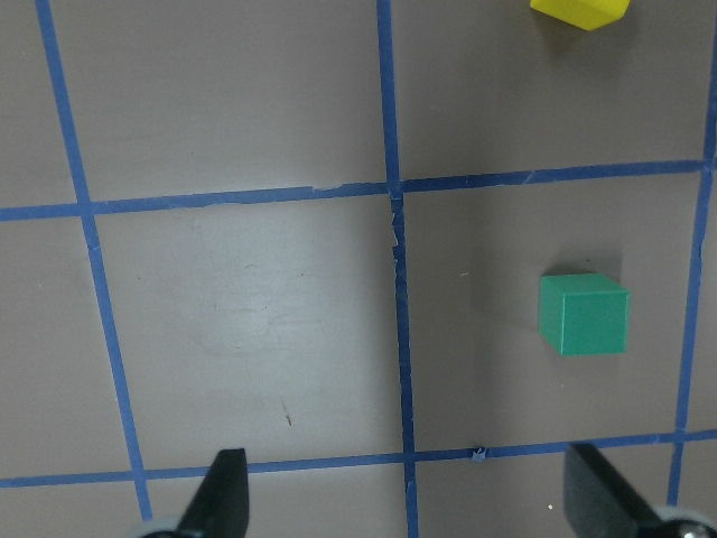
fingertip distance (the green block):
0.261 m
